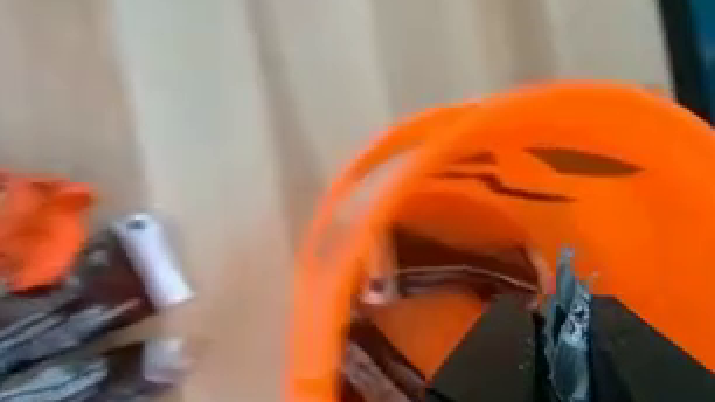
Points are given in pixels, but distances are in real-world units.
Q: Pixel (195,386) from pixel (524,288), distance? Reply in plain English.
A: ~119 mm
Q: Determine whether pixel (351,1) is positioned at a distance of less than 200 mm from the camera.
A: no
Q: distance camera pixel (683,230)
Reply in plain English.
A: Estimated at 228 mm.
Q: What is the direct line distance between pixel (87,365) and pixel (45,379)? Reply in plain English.
A: Somewhere around 12 mm.
